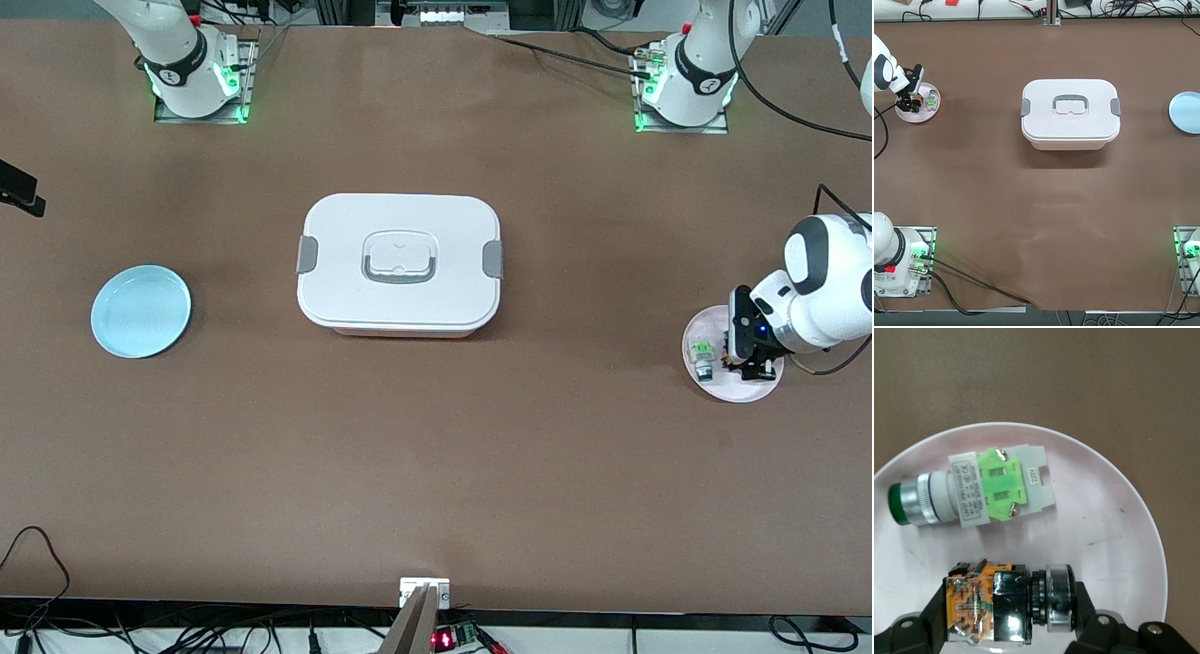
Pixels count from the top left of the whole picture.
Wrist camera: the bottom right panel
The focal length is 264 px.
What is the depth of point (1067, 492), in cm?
16.0
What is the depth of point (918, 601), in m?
0.155
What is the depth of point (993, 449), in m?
0.132
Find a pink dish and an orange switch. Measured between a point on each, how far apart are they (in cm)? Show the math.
Pink dish: pixel (1130, 532), depth ≈ 15.8 cm
Orange switch: pixel (1003, 599), depth ≈ 13.1 cm
Gap in the image plane ≈ 7.9 cm
Depth gap = 15.8 − 13.1 = 2.7 cm
Distance = √(gap in the image plane² + depth gap²) = √(7.9² + 2.7²) = 8.3 cm
